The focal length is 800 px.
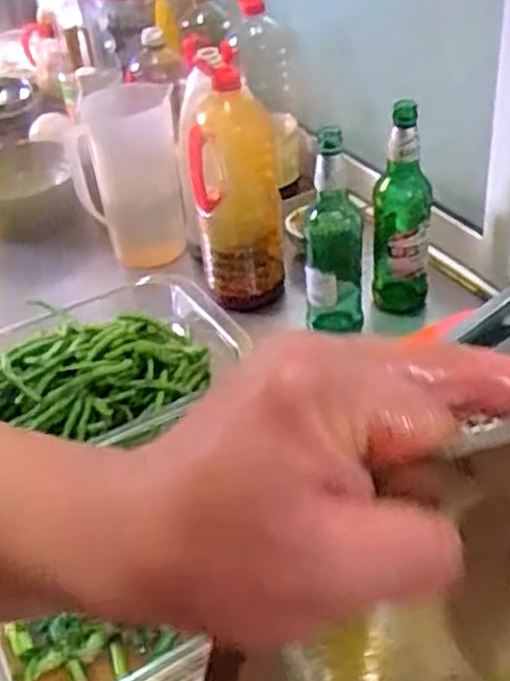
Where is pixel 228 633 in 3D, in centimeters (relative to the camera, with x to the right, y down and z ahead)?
(-0.7, 8.1, 23.0)

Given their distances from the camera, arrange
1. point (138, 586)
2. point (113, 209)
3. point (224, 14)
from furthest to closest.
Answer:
point (224, 14) > point (113, 209) > point (138, 586)

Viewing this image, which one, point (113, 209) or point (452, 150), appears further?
point (452, 150)

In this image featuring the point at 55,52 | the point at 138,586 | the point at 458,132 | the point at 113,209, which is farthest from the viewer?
the point at 458,132

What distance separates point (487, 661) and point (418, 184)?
611mm

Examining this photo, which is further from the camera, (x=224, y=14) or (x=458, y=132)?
(x=458, y=132)

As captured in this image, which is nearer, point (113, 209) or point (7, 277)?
point (113, 209)

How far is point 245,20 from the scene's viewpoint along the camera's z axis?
1.134 m

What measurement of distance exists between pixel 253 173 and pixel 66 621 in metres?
0.543

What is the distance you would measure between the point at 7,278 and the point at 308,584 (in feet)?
3.749

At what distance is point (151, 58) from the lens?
4.012 feet

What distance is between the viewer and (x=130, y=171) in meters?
1.096

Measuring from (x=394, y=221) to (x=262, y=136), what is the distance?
7.75 inches

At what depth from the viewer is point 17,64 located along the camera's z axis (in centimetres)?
151.0

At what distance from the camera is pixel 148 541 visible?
231 millimetres

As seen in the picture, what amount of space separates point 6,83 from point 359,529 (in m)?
1.487

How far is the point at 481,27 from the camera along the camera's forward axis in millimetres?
1595

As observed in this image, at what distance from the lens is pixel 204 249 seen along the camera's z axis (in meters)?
1.036

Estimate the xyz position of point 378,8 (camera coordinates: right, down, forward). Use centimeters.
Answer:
(24.2, -65.1, 153.7)

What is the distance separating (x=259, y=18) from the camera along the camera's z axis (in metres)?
1.132

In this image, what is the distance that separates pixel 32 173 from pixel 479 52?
3.149 ft

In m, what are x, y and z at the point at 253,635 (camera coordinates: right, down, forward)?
(0.000, 0.081, 0.228)

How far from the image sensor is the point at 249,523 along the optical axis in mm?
217
